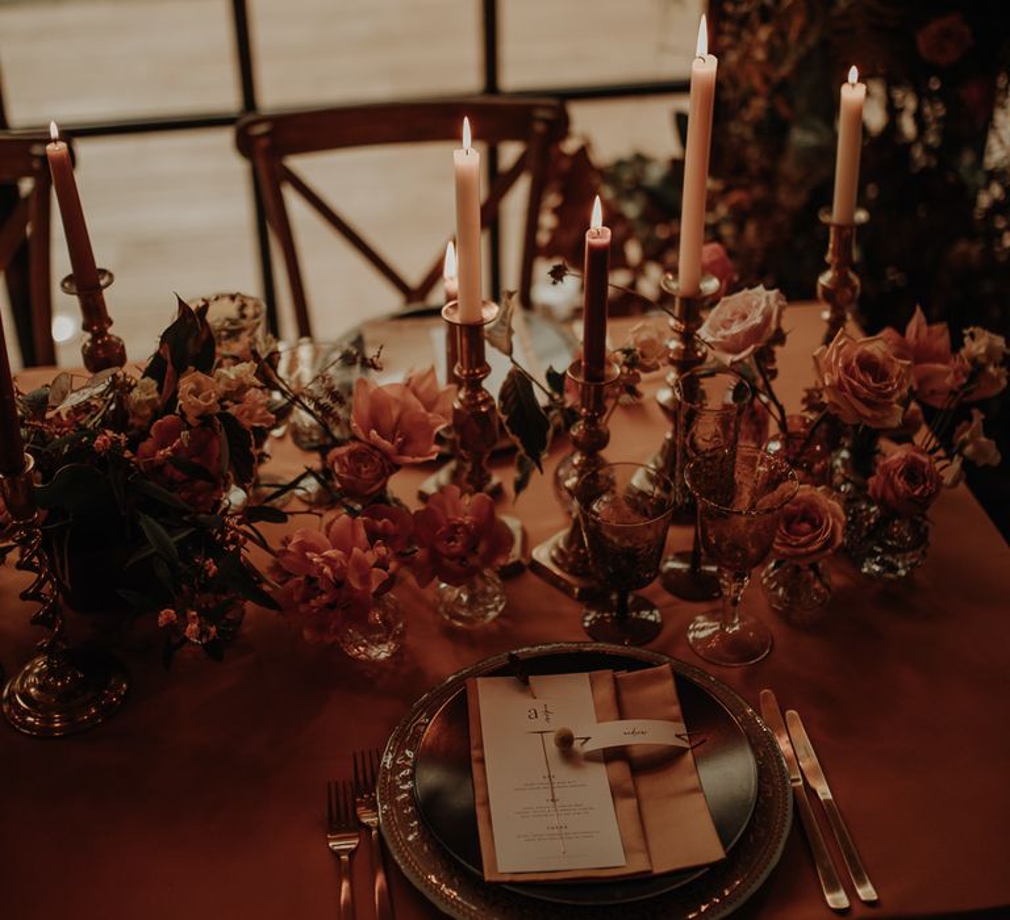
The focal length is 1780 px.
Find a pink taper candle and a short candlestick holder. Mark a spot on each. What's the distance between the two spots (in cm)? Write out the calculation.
Pink taper candle: pixel (696, 163), depth ≈ 158.4 cm
Short candlestick holder: pixel (479, 419), depth ≈ 157.8 cm
Gap across the image ≈ 29.9 cm
Depth gap = 158.4 - 157.8 = 0.6 cm
Total distance = sqrt(gap across the image^2 + depth gap^2) = sqrt(29.9^2 + 0.6^2) = 29.9 cm
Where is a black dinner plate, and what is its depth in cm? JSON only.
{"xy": [709, 759], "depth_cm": 144.2}
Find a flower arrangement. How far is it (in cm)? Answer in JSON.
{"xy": [154, 484], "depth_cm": 148.9}
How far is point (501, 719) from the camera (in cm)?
147.5
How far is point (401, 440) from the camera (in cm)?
156.5
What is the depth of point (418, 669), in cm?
156.1
